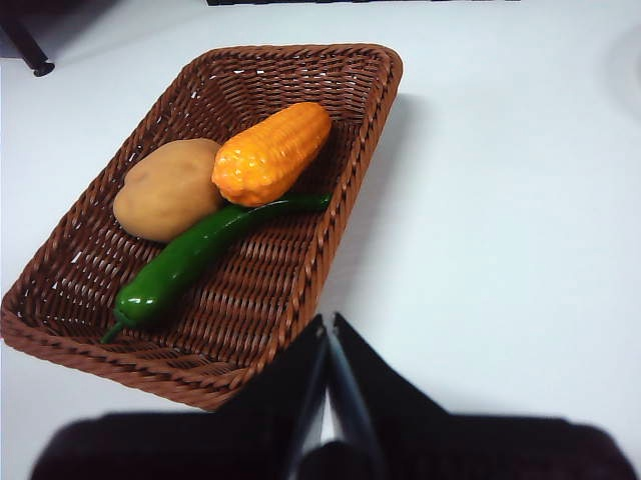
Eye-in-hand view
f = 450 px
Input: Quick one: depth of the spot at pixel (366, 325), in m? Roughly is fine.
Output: ~0.29 m
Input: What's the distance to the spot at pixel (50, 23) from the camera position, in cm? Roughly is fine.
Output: ~71 cm
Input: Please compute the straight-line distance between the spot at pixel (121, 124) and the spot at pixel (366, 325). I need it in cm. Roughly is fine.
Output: ~37 cm
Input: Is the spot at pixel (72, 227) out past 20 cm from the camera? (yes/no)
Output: Yes
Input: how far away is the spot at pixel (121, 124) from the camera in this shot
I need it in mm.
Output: ~490 mm
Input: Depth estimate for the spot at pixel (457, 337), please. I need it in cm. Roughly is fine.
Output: ~27 cm
